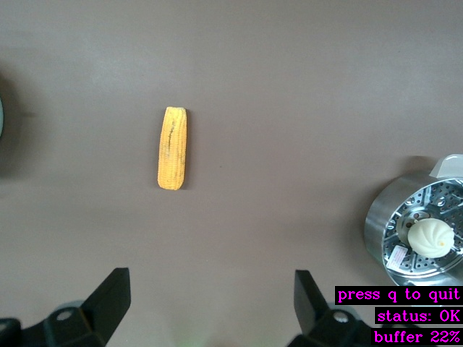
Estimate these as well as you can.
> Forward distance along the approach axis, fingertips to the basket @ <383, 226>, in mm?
330 millimeters
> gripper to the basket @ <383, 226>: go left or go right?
right
